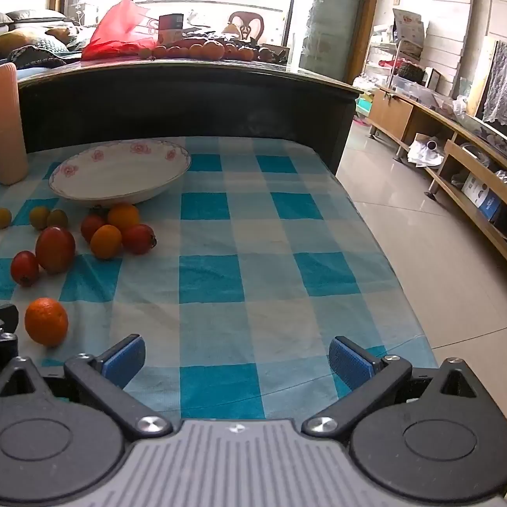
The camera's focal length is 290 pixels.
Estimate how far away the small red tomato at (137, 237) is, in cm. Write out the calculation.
True size: about 2.7 cm
Edges: (133, 225), (143, 253)
Apparent size = sqrt((143 - 133)^2 + (253 - 225)^2) = 30 px
Distance = focal length * true size / apparent size = 290 * 2.7 / 30 = 26.1 cm
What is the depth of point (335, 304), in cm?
23.9
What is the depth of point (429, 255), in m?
0.799
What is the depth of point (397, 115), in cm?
129.6
